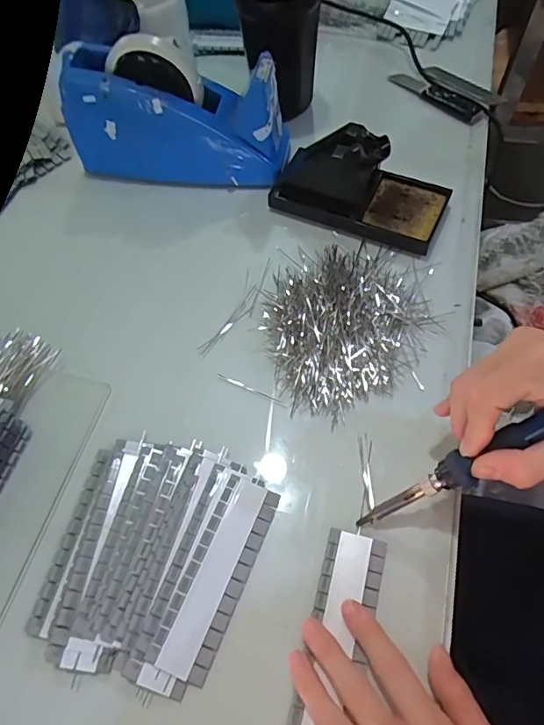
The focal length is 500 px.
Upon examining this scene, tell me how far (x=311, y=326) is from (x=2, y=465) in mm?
262

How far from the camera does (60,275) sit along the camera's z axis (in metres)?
0.467

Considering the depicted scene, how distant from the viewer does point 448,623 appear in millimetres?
315

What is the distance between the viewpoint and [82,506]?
1.182 ft

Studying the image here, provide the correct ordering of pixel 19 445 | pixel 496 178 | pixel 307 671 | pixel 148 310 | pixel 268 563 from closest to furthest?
pixel 307 671 < pixel 268 563 < pixel 19 445 < pixel 148 310 < pixel 496 178

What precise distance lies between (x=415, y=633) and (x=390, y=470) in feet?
0.346

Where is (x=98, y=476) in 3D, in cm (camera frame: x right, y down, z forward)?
(-12.9, 8.5, 37.0)

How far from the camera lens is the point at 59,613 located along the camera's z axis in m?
0.318

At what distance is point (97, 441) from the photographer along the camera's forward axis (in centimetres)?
38.6

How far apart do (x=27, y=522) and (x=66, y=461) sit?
0.050m

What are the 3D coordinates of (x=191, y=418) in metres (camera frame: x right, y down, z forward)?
(-0.062, 0.043, 0.384)

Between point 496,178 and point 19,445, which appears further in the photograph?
point 496,178

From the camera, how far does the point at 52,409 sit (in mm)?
401

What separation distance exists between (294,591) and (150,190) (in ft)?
1.336

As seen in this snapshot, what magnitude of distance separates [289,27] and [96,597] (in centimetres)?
51.6

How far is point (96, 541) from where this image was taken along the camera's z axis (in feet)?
1.111

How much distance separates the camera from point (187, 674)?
30.4cm

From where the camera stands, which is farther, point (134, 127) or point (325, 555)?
point (134, 127)

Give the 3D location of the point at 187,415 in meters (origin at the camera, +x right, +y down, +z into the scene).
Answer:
(-0.066, 0.041, 0.386)

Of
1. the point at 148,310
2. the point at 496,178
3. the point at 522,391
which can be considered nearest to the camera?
the point at 522,391

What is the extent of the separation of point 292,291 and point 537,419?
0.737ft

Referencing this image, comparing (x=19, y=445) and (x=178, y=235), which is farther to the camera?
(x=178, y=235)

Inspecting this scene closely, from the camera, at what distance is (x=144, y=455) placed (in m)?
0.370
